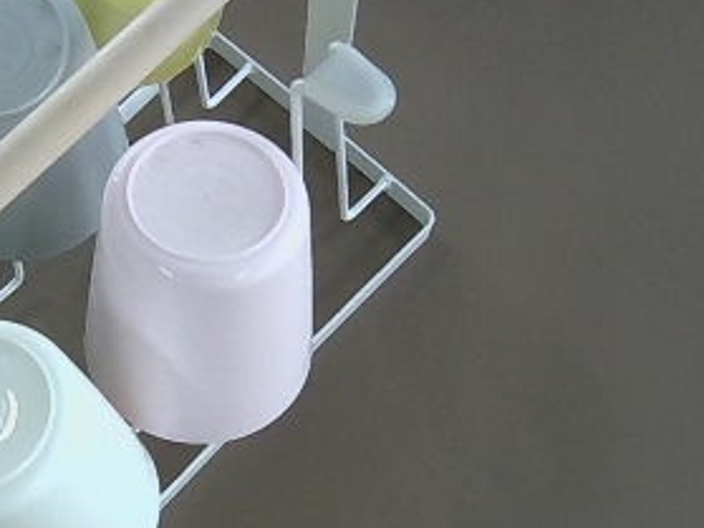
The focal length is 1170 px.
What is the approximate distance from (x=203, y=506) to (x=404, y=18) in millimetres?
234

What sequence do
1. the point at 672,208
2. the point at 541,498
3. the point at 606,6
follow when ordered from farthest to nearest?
1. the point at 606,6
2. the point at 672,208
3. the point at 541,498

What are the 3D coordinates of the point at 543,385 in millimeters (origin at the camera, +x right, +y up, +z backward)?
(76, -49, -479)

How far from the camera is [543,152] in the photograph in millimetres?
518

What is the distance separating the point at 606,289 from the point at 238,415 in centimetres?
20.0

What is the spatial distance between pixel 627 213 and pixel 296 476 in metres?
0.179

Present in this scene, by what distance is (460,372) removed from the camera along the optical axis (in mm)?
478

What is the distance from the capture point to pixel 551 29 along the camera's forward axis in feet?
1.775

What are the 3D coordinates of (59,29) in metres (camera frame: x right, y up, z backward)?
(-0.083, 0.067, -0.335)

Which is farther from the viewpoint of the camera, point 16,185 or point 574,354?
point 574,354

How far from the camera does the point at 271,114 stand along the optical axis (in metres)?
0.512

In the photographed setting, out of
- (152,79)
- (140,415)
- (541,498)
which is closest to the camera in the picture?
(140,415)

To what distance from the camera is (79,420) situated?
300 mm

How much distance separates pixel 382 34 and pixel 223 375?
0.784 ft

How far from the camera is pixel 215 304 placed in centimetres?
31.6

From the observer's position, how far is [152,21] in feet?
1.052

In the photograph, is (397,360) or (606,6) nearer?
(397,360)

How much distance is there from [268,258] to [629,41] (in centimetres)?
28.4

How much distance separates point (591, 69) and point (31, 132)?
30.0 centimetres

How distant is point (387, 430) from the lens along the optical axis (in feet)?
1.529

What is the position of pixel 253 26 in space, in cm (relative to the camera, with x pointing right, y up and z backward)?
(-4.4, 10.4, -52.9)

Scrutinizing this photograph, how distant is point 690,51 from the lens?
21.37 inches

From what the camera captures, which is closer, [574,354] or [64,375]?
[64,375]
